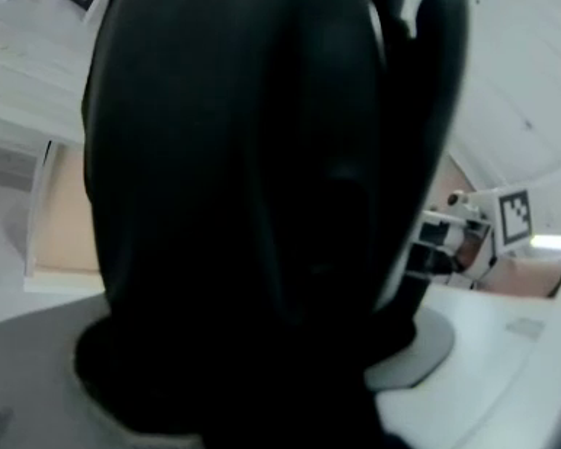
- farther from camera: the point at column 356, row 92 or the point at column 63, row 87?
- It would be the point at column 63, row 87.
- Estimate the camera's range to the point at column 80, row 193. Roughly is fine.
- Around 29 centimetres.
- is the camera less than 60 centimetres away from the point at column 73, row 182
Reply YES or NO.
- YES
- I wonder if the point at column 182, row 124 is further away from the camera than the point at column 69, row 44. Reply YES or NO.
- NO
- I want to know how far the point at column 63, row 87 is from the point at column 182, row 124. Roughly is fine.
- Straight line: 33 centimetres.
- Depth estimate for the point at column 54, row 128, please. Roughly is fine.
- Looks like 16 centimetres.
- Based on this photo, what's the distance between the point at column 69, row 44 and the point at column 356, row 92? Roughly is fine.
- Looks like 48 centimetres.
